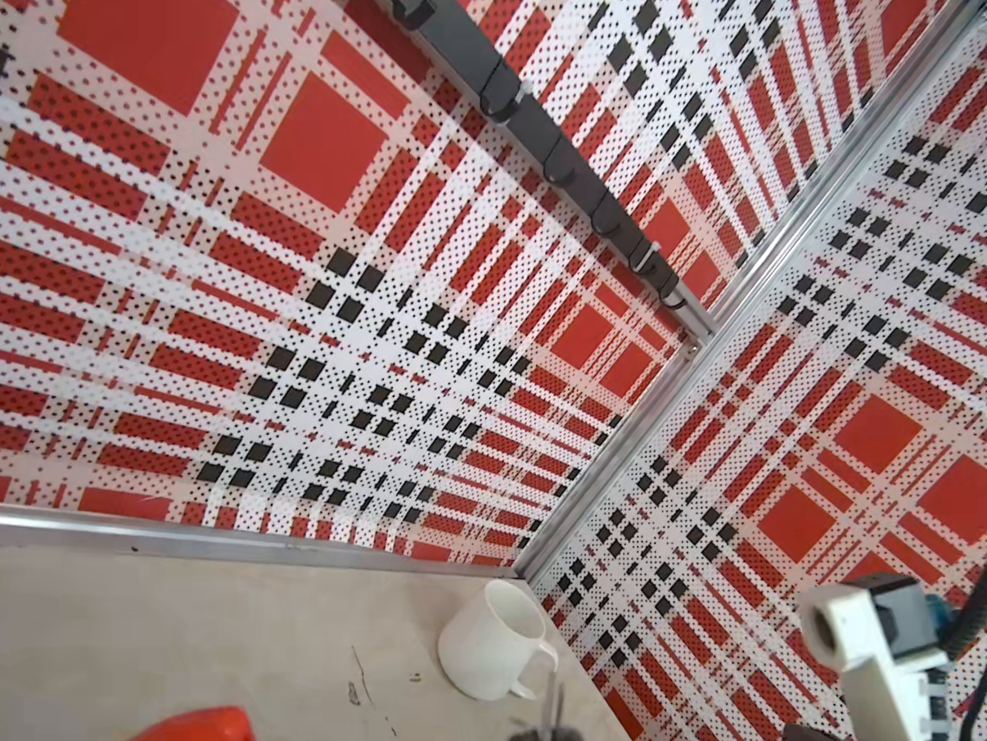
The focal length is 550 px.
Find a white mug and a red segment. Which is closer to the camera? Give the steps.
White mug: at (491, 637), depth ≈ 55.8 cm
Red segment: at (146, 16), depth ≈ 31.8 cm
Compare the depths: 31.8 < 55.8
Closer to the camera: red segment
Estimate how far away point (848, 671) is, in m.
0.264
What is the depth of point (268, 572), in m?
0.533
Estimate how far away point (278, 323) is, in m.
0.478
